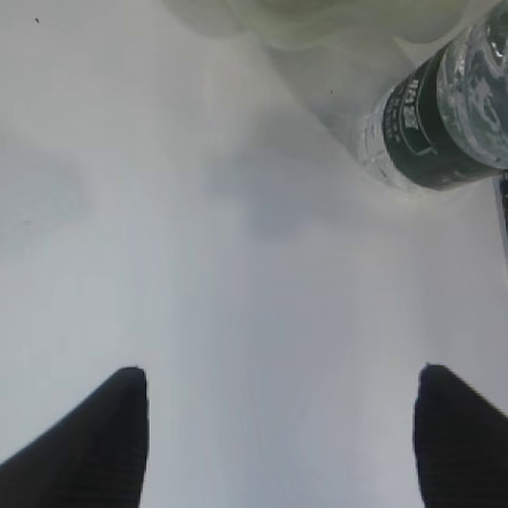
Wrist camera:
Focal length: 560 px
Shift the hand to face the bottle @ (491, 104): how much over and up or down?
Move the gripper 69 mm right and 53 mm up.

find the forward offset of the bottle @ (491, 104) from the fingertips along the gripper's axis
Around 92 mm forward.

